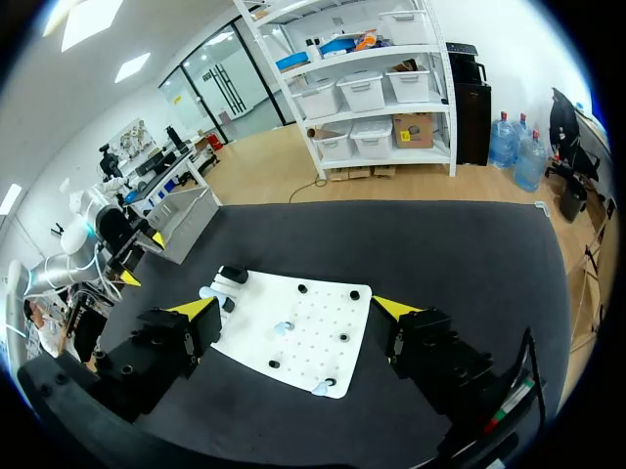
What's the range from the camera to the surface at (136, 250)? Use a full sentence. Along the camera's viewing axis, the surface at (136, 250) is 33.2 cm out.
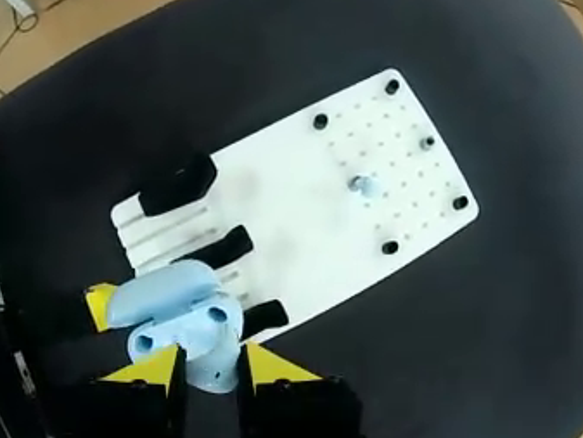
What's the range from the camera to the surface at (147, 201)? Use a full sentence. Along the camera's viewing axis, the surface at (147, 201) is 27.0 cm out.
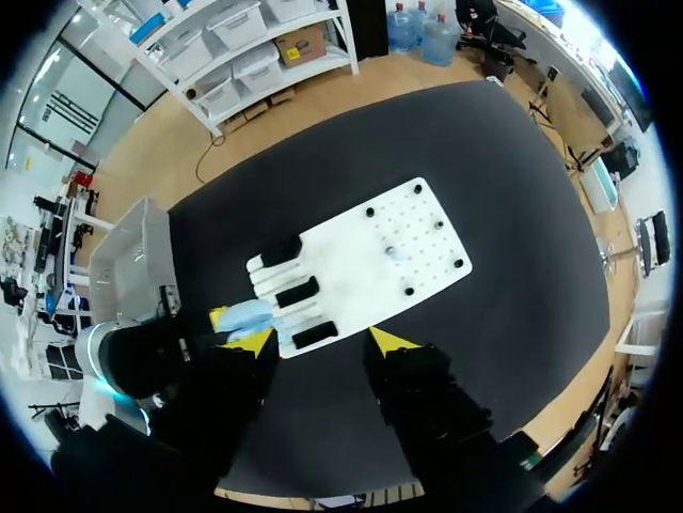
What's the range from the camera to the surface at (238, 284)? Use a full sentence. Along the camera's viewing axis, the surface at (238, 284) is 33.8 cm out.
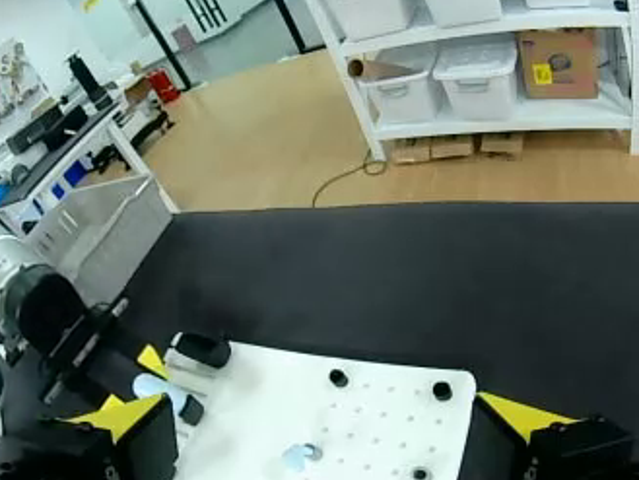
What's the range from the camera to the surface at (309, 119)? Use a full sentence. Along the camera's viewing axis, the surface at (309, 119) is 245.3 cm out.
